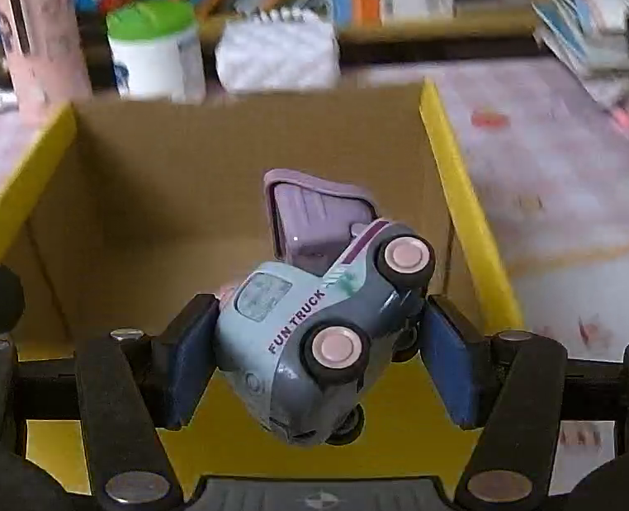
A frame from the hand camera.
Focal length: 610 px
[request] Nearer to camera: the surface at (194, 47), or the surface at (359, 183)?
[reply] surface at (359, 183)
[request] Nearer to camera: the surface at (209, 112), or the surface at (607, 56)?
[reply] surface at (209, 112)
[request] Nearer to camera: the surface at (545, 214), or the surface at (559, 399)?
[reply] surface at (559, 399)
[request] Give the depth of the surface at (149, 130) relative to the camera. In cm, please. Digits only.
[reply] 37.6
